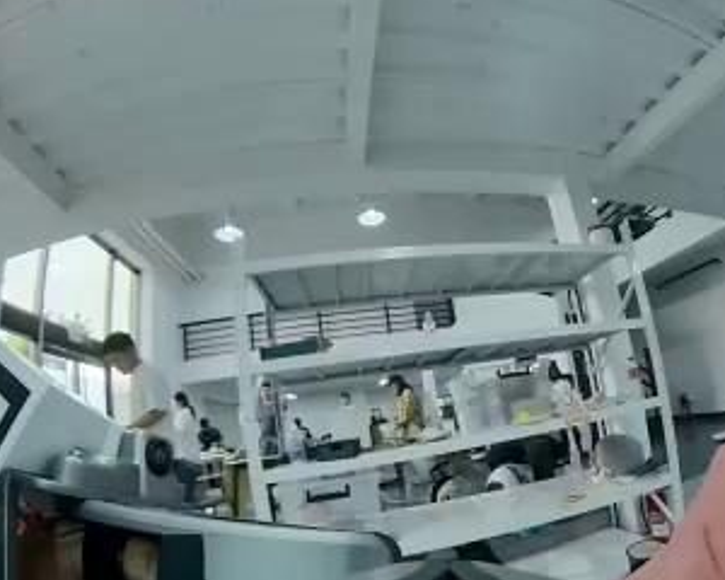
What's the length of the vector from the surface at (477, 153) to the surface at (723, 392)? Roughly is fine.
4.8 meters
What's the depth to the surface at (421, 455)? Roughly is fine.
1.3 meters
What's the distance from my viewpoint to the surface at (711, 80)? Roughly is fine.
1.5 meters
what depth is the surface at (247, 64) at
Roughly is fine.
1.8 meters
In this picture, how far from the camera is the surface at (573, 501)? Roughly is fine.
1.2 meters
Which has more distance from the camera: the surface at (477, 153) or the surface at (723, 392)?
The surface at (723, 392)
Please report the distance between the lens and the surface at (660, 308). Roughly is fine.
4.7 meters
